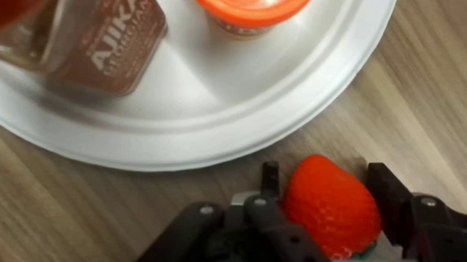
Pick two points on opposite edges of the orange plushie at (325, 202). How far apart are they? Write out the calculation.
Actual span ≈ 4.5 cm
Opposite edges: (294, 171), (373, 248)
Apparent span = √((373 - 294)² + (248 - 171)²) = 110 px
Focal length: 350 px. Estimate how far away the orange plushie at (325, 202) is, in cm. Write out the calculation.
Depth = focal length · actual span / apparent span = 350 · 4.5 / 110 = 14.3 cm
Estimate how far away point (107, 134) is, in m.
0.148
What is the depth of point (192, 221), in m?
0.111
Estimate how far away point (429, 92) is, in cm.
17.6
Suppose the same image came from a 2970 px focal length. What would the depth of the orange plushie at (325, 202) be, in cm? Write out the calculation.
Depth = focal length · actual span / apparent span = 2970 · 4.5 / 110 = 121.5 cm
